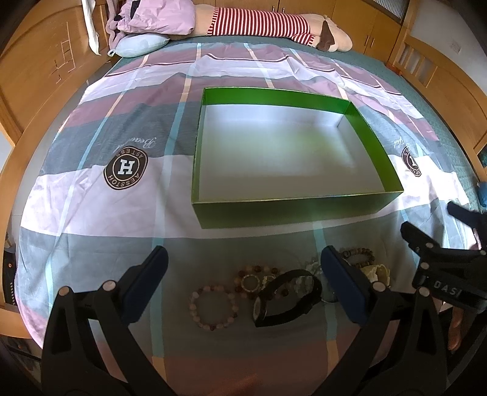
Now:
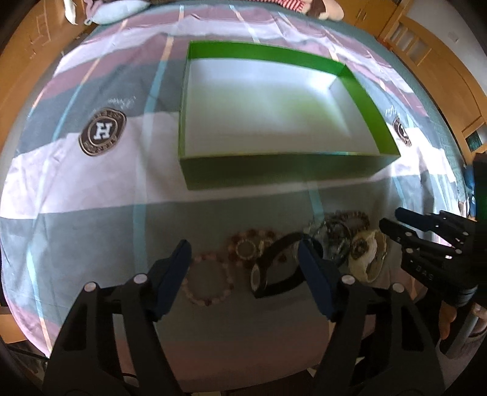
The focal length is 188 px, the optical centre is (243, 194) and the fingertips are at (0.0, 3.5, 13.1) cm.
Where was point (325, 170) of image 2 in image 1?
[330, 210]
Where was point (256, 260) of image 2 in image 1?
[259, 293]
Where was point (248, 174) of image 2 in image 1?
[255, 216]
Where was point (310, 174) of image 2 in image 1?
[315, 214]
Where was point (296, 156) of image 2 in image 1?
[301, 199]
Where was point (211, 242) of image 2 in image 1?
[219, 275]
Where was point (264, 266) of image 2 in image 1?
[265, 298]
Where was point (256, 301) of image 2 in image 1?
[256, 329]
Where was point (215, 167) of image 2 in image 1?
[224, 211]
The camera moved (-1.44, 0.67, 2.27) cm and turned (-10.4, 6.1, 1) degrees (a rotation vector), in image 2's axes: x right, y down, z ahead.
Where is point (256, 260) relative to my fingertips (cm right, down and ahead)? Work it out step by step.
Same point in image 1: (259, 293)
Lens distortion: large, but it mostly cancels out here
With the camera's turn undone = (259, 293) rotated by (10.4, -6.1, -1) degrees = (240, 252)
Shift in x = 240 - 256 = -16 px
Pixels from centre = 240 - 243 = -3 px
Depth = (focal length · move right - pixels from centre · move ahead) / shift = (188 · (-1.44) - (-3) · 2.27) / (-16) = (-270.72 - (-6.81)) / (-16) = -263.91 / (-16) = 16.5 cm
Right of the camera ≈ 1.2 cm
Down from the camera ≈ 6.1 cm
From the fingertips = (right, down, depth) - fingertips = (1.2, 6.1, 16.5) - (0.0, 3.5, 13.1) = (1.2, 2.6, 3.4) cm
Between the fingers? no
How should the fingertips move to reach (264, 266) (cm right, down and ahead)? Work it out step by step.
Same point in image 1: (265, 298)
Lens distortion: too large to triangulate
Depth ≈ 16.0 cm
Right of the camera ≈ 1.9 cm
Down from the camera ≈ 6.6 cm
From the fingertips = (right, down, depth) - fingertips = (1.9, 6.6, 16.0) - (0.0, 3.5, 13.1) = (1.9, 3.1, 2.9) cm
Between the fingers? no
